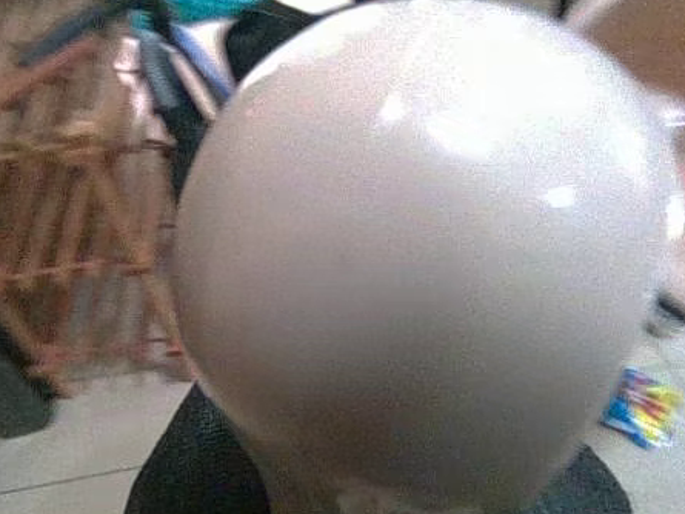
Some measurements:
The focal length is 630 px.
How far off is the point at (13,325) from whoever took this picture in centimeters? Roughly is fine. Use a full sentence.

From where the picture was taken, the point at (13,325) is about 80cm away.

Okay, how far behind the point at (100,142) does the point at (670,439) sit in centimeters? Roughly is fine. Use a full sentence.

Relative to the point at (100,142), the point at (670,439) is further back by 18cm.

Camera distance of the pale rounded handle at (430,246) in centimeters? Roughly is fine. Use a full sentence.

From the lens, the pale rounded handle at (430,246) is about 5cm away.

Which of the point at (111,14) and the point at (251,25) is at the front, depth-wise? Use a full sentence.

Of the point at (111,14) and the point at (251,25), the lower depth value goes to the point at (111,14).

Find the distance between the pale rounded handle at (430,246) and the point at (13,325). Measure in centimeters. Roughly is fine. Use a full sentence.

Taking depth into account, the pale rounded handle at (430,246) and the point at (13,325) are 88cm apart.

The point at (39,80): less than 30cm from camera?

No

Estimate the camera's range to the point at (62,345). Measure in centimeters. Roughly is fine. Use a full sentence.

From where the picture was taken, the point at (62,345) is about 94cm away.

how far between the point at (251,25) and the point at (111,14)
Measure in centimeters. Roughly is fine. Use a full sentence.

In the real scene, the point at (251,25) and the point at (111,14) are separated by 24cm, point to point.

